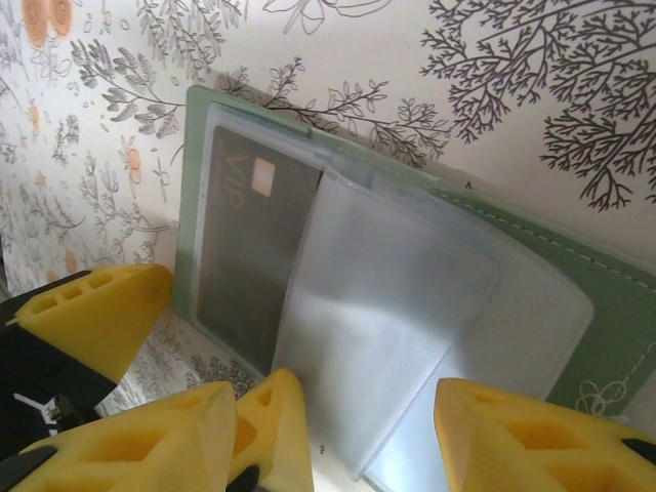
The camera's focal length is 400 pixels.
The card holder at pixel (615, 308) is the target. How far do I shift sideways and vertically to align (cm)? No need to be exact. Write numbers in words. Right: six centimetres and up: two centimetres.
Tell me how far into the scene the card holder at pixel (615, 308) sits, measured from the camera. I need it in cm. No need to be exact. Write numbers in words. Eight centimetres.
